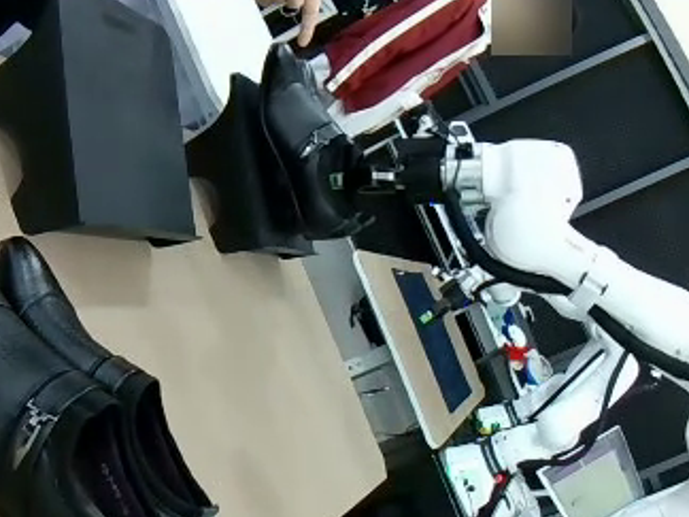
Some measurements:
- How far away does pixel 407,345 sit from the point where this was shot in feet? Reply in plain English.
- 7.4 ft from the camera.
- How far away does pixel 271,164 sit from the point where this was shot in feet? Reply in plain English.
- 3.4 ft from the camera.
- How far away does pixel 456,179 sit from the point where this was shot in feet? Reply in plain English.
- 3.3 ft from the camera.
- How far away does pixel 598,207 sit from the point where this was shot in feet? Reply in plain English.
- 14.7 ft from the camera.
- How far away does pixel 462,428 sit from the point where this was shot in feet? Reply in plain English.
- 8.6 ft from the camera.
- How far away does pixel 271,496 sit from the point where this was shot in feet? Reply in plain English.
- 2.7 ft from the camera.
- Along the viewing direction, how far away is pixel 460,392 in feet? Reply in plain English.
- It's roughly 8.8 ft from the lens.
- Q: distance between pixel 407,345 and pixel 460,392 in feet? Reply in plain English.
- Close to 1.7 ft.
